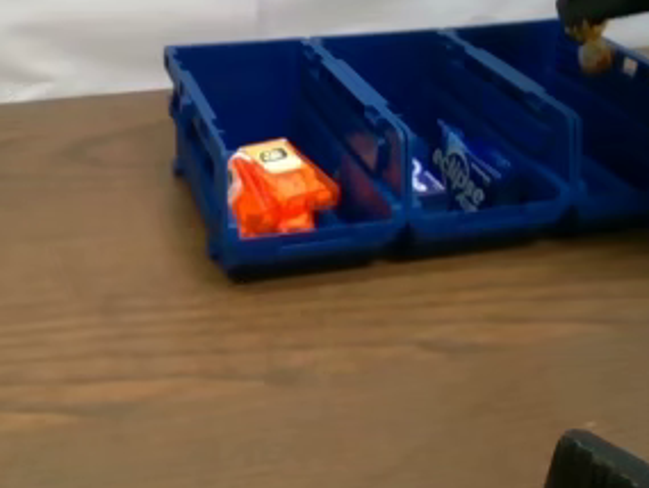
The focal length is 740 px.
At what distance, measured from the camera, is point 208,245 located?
41.1 cm

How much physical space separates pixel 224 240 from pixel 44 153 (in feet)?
0.65

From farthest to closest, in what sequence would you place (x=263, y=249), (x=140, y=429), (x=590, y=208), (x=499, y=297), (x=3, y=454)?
(x=590, y=208), (x=499, y=297), (x=263, y=249), (x=140, y=429), (x=3, y=454)

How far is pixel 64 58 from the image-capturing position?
55.2cm

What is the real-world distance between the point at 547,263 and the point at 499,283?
1.57 inches

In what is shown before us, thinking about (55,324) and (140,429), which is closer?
(140,429)

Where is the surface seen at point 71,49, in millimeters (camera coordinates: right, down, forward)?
(-197, -153, 549)

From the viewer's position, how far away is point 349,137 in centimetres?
43.7

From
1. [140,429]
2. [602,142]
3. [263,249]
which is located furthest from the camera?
[602,142]

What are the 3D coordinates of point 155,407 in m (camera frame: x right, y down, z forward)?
(-0.075, 0.073, 0.325)

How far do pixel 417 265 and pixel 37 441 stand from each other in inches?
9.02

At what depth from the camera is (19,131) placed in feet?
1.72

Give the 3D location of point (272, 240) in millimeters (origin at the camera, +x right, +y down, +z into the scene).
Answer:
(-28, -2, 388)

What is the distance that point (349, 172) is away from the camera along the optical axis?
440 mm

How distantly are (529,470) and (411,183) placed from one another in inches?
5.82

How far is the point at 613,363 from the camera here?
1.274 feet

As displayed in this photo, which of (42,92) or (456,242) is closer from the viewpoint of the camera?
(456,242)

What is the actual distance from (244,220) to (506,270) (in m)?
0.15

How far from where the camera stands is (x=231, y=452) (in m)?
0.31

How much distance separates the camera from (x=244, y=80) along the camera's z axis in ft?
1.61

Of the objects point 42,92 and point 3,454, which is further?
point 42,92

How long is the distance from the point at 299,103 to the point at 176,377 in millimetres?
228

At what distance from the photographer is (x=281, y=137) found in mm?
518
